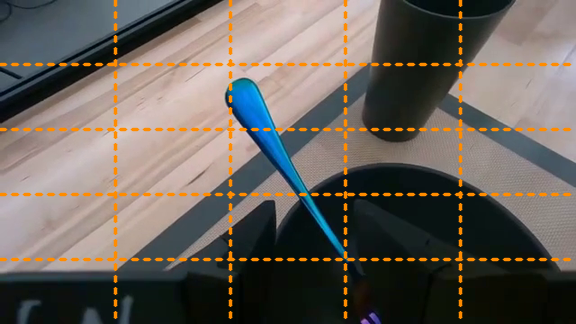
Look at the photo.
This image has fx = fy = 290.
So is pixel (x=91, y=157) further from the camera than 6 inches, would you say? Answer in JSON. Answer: {"answer": true}
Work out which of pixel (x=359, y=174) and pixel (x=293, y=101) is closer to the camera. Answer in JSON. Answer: {"answer": "pixel (x=359, y=174)"}
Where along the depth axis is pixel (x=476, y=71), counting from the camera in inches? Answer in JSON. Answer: {"answer_in": 12.8}
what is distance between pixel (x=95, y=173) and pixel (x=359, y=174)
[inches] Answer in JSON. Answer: {"answer_in": 9.3}
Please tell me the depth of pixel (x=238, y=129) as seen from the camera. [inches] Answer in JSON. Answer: {"answer_in": 11.3}
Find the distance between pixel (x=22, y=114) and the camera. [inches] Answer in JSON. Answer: {"answer_in": 11.8}
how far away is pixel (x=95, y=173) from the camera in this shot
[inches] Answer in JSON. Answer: {"answer_in": 10.4}
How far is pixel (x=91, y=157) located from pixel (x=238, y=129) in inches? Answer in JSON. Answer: {"answer_in": 5.5}
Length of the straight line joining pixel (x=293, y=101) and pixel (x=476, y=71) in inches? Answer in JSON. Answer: {"answer_in": 8.3}
